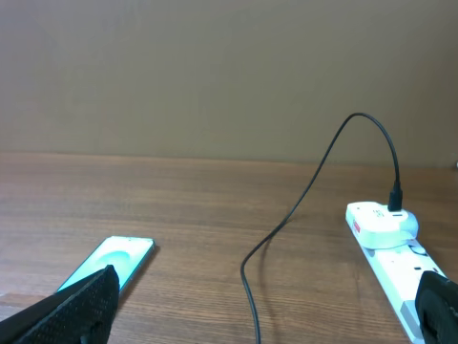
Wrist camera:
Q: how far is the phone away from the gripper tips
Roughly is fine. Tell me briefly.
A: It measures 33 centimetres.
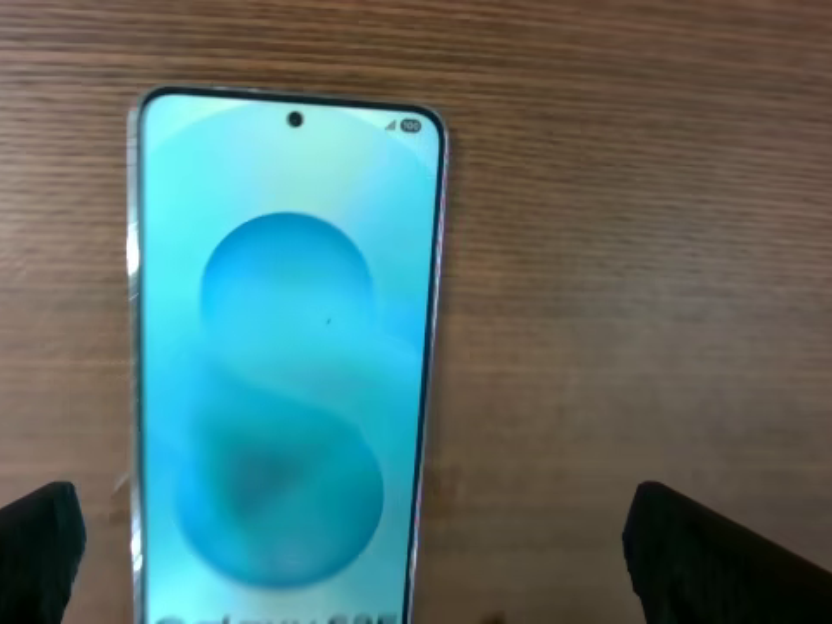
Q: how far is the phone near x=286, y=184 away from the gripper tips
Roughly is fine. Tell me briefly.
A: It measures 7 centimetres.
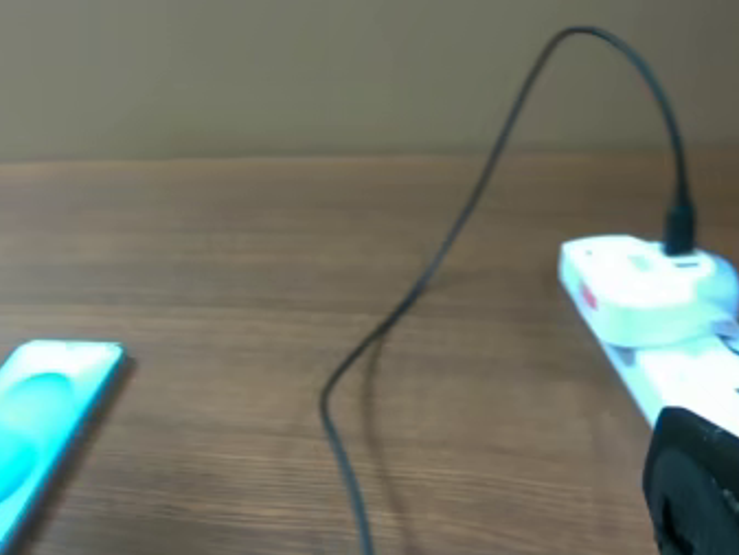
Q: how far is the phone away from the gripper tips
Roughly is fine. Tell me briefly.
A: It measures 31 centimetres.
